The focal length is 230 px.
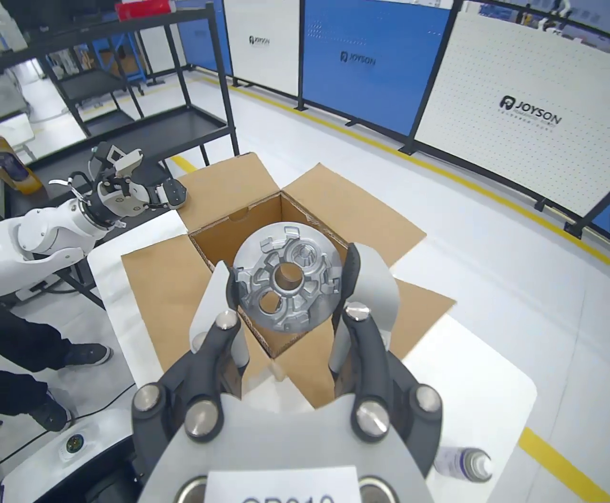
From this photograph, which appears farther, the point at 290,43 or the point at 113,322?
the point at 290,43

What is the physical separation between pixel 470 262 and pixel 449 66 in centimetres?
154.2

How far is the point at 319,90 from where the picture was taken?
2.582 m

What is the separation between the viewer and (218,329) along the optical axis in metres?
0.088

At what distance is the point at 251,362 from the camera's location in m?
0.299

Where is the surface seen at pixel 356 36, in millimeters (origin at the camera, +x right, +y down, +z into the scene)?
(538, -1999, 1964)

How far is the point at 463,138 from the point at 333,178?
206.1 cm

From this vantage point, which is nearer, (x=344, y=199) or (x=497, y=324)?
(x=344, y=199)

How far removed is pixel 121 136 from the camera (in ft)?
2.800

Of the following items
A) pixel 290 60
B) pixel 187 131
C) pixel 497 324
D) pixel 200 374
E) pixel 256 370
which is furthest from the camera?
pixel 290 60

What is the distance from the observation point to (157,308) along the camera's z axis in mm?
337

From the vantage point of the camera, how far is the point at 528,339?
110.5 cm

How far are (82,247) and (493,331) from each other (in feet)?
5.327

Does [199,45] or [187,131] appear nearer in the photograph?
[187,131]

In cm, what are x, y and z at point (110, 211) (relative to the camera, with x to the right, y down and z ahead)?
(-32.4, -7.3, 38.9)

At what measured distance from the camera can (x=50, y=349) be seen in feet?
2.744

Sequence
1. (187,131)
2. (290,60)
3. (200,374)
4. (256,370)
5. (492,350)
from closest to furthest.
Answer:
(200,374), (256,370), (492,350), (187,131), (290,60)

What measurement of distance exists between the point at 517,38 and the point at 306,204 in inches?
82.36

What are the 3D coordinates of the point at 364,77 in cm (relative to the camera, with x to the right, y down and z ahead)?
(65.0, -172.7, 214.3)

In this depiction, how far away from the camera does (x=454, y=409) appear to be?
0.398m

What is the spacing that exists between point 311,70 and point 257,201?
277.6 centimetres

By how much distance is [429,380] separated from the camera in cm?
42.9

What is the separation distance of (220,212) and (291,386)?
36.7 centimetres
